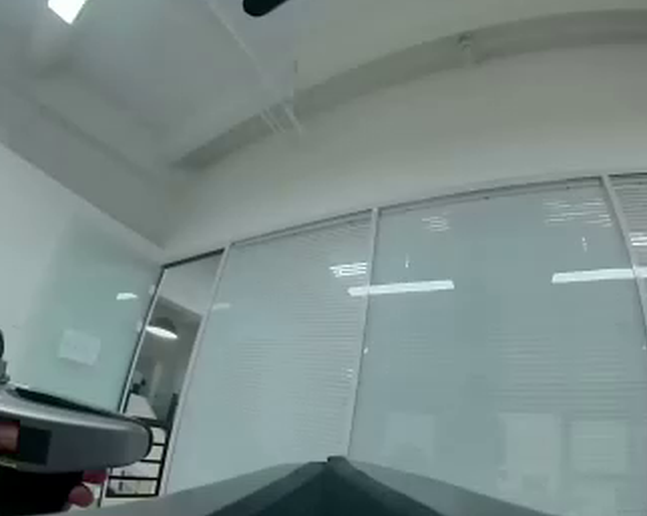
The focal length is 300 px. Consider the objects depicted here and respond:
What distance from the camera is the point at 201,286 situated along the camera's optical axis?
2.10 m

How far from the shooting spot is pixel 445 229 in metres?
1.28

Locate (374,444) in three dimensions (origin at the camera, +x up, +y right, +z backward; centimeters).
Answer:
(-66.7, 18.5, -95.8)

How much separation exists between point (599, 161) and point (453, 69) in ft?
3.91

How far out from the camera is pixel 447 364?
0.99 metres

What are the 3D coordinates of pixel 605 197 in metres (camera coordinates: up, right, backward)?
(0.287, 1.126, -0.973)

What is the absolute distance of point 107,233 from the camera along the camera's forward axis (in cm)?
213.5

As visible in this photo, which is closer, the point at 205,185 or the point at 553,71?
the point at 553,71

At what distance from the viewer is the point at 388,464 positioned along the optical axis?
2.937 feet

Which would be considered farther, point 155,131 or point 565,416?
point 155,131

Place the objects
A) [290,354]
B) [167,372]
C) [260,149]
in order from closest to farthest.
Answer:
[290,354] < [167,372] < [260,149]

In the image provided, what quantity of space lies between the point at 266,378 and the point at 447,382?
820mm

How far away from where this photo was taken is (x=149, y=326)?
2227 millimetres

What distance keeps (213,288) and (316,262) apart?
75.8 centimetres

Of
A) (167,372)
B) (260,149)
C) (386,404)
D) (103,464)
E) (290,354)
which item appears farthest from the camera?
(260,149)

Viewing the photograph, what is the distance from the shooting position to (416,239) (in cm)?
133.1

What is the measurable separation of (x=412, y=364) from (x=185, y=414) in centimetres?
129.5

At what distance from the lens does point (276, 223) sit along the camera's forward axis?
186.7 centimetres

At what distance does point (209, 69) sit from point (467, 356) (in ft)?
8.12

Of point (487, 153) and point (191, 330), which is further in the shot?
point (191, 330)

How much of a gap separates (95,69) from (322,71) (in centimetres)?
183.8

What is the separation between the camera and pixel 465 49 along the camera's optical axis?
5.488 ft

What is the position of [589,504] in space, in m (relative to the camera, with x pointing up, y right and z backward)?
(-0.683, 0.784, -0.525)
